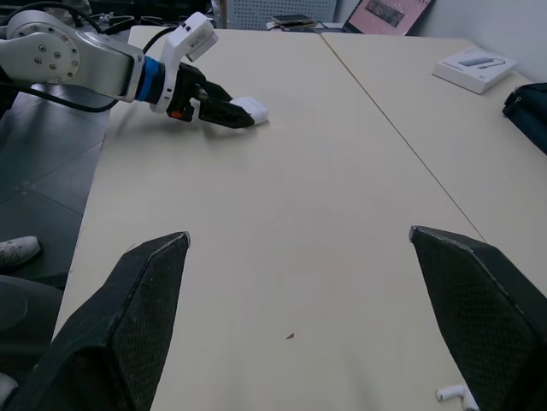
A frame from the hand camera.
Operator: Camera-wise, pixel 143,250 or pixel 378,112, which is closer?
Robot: That would be pixel 143,250.
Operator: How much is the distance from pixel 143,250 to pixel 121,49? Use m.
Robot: Somewhere around 0.344 m.
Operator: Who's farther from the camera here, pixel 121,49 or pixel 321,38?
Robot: Pixel 321,38, I'd say.
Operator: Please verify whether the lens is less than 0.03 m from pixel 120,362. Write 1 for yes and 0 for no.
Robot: 0
